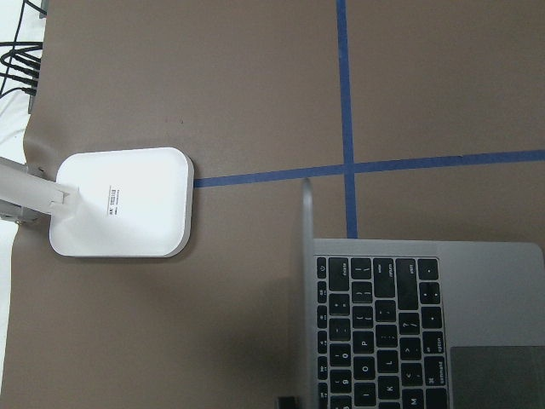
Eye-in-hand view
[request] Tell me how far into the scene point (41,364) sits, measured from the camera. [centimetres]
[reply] Approx. 44.2 centimetres.
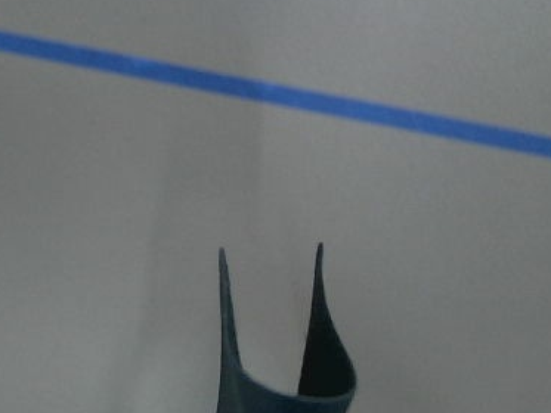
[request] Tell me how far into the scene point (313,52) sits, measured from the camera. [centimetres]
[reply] Approx. 34.5 centimetres.
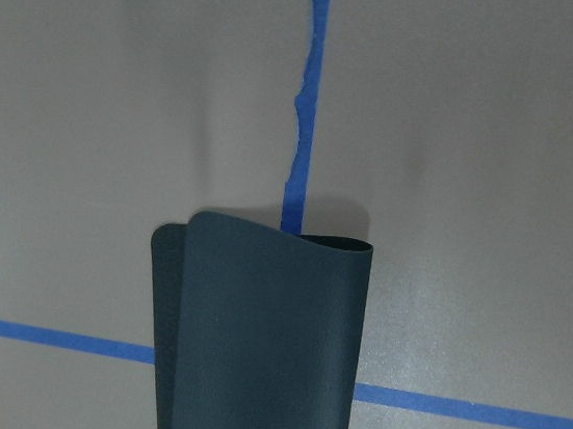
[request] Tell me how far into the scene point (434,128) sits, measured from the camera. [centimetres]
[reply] Approx. 20.7 centimetres.
